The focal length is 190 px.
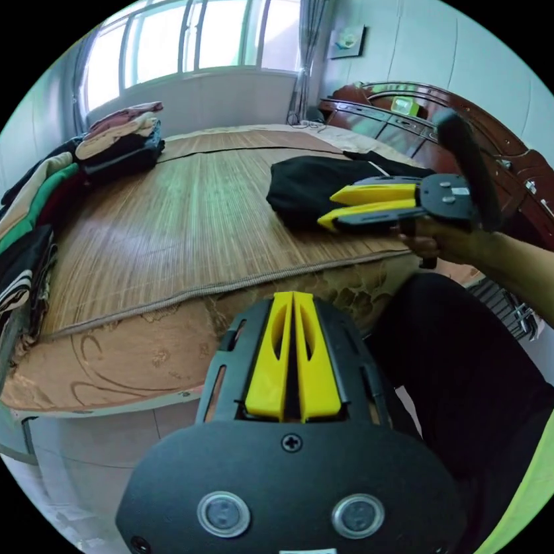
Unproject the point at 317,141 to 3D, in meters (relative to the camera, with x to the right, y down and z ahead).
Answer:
(0.243, -0.892, 1.040)

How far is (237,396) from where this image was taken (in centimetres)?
6.1

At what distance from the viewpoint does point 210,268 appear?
26.7 centimetres

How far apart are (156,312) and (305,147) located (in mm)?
1037

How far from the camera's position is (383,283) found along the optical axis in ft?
1.03

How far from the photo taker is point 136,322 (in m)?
0.21

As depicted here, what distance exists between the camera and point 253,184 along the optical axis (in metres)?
0.48

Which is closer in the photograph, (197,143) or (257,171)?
(257,171)

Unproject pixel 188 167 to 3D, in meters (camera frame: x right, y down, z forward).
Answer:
(-0.338, -0.417, 0.607)

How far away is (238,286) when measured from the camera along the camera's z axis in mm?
246

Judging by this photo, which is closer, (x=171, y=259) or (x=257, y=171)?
(x=171, y=259)

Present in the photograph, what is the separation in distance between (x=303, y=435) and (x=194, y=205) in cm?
46.4

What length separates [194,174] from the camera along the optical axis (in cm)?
55.0

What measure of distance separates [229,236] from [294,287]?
150mm

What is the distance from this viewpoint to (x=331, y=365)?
0.07 metres

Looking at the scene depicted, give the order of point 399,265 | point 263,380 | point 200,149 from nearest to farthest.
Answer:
point 263,380
point 399,265
point 200,149

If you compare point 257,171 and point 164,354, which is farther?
point 257,171

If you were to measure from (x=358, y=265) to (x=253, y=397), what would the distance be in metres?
0.28

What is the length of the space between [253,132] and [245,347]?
5.079 feet

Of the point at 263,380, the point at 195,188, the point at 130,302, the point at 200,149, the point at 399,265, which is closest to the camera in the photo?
the point at 263,380

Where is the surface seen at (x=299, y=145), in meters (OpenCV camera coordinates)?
(0.107, -0.713, 0.879)

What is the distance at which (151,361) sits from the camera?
0.22m

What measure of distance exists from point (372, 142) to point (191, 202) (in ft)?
4.39
